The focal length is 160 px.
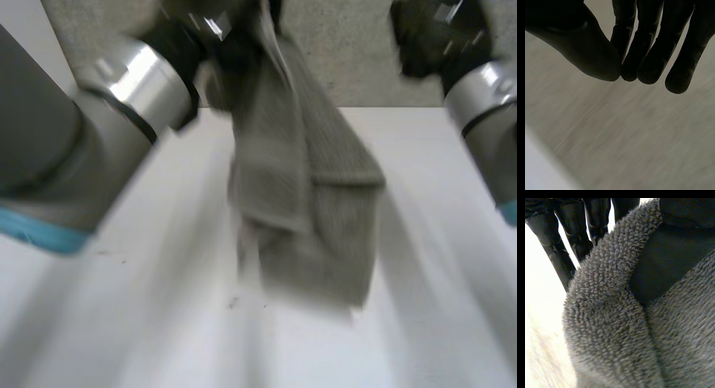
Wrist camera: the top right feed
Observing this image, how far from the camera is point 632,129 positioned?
1.927ft

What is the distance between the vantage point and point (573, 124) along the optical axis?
0.644 meters

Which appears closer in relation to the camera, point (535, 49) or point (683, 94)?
point (683, 94)

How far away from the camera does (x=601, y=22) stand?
2.300ft

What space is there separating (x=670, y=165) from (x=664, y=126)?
0.135 metres

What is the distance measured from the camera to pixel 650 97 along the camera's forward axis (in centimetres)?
59.7

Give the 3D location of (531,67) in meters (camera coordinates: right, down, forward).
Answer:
(-0.416, -0.132, 0.753)

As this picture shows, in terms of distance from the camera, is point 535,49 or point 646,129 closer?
point 646,129

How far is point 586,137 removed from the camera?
0.620m

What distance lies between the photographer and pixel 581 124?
0.637 metres

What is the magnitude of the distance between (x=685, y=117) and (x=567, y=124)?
46.4 centimetres

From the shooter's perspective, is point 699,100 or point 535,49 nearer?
point 699,100

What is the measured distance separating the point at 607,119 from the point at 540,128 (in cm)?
29.6

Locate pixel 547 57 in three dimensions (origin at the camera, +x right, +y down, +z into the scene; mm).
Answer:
(-338, -177, 744)

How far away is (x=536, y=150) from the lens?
0.577m

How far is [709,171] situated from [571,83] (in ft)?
2.024

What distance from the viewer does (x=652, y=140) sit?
56.2 cm

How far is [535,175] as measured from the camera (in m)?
0.472

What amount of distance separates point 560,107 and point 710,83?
605mm

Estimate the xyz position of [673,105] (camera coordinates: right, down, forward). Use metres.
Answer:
(0.201, 0.038, 0.571)

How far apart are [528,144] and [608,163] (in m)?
0.299
